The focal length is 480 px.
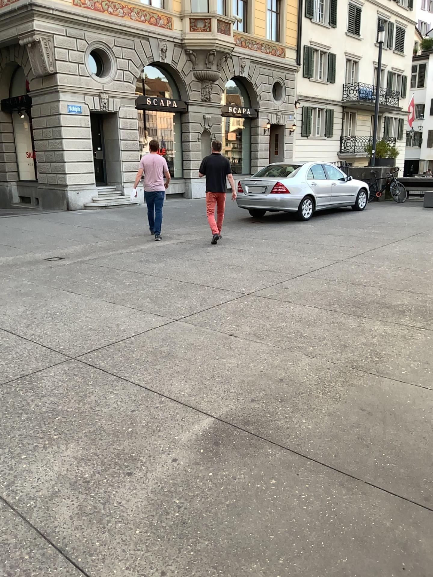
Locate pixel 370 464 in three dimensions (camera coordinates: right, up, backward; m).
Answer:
(0.74, -0.86, -2.32)

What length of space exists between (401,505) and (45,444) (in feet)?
5.84

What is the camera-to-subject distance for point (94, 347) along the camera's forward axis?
390 cm

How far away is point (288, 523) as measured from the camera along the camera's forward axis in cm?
197

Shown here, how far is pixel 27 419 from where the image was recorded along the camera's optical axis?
9.20ft

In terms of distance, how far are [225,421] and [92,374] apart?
1.14 m

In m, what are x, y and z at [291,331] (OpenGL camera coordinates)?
(0.64, -0.39, -4.17)

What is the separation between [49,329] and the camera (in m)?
4.34

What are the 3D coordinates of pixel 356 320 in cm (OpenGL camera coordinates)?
(127, -30, -439)

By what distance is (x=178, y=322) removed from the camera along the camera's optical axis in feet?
14.6

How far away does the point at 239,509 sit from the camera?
2.06 metres

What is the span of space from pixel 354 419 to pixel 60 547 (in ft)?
5.40

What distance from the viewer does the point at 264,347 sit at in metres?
3.83

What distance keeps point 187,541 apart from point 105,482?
21.4 inches

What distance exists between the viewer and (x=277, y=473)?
2.28 metres

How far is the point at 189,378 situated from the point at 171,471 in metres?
1.02

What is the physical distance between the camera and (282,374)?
3.33 m

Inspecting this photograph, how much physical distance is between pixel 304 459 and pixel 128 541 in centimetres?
93
